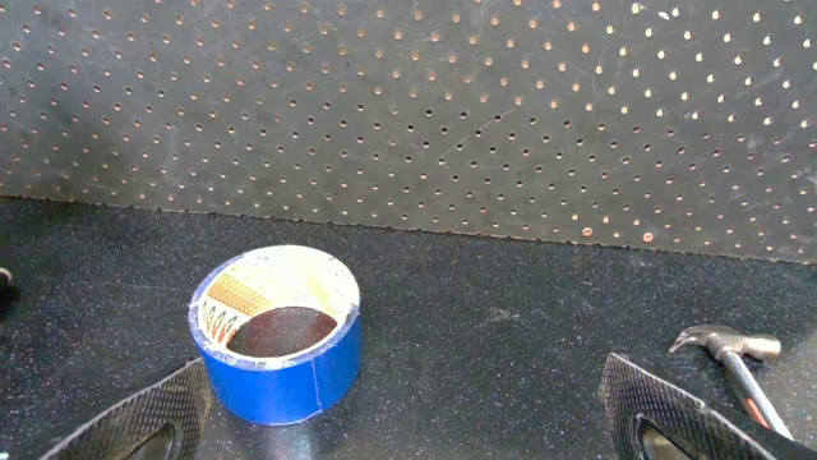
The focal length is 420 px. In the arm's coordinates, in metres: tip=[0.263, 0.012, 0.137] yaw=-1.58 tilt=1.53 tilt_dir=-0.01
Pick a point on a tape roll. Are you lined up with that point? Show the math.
Tape roll: pixel (277, 335)
Where the gripper would land if it went straight down: below the picture
Error right in the picture ≈ -0.085 m
Error up in the picture ≈ 0.109 m
Picture right, in the arm's axes = (cos(yaw), sin(yaw)) = (cos(-1.58), sin(-1.58)) = (-0.009, -1.000)
Picture up, in the arm's axes = (-sin(yaw), cos(yaw)) = (1.000, -0.009)
Move = error right × picture right + error up × picture up = -0.085 × (-0.009, -1.000) + 0.109 × (1.000, -0.009) = (0.110, 0.084) m
Target = tip + move = (0.263, 0.012) + (0.110, 0.084) = (0.373, 0.096) m
Length of the move = √(0.110² + 0.084²) = 0.138 m
Lined up (within 0.02 m)? 0.138 ≥ 0.02, so no
